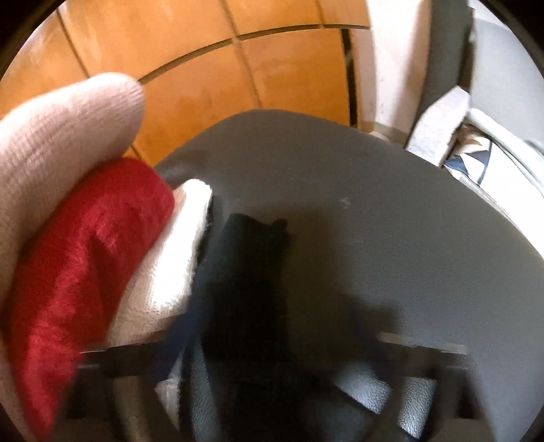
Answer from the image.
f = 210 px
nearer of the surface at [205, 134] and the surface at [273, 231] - the surface at [273, 231]
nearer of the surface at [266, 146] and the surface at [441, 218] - the surface at [441, 218]
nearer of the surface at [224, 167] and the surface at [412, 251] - the surface at [412, 251]
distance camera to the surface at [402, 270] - 11.9 cm
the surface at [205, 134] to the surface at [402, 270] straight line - 34.9 cm
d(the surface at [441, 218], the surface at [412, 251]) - 4.6 cm
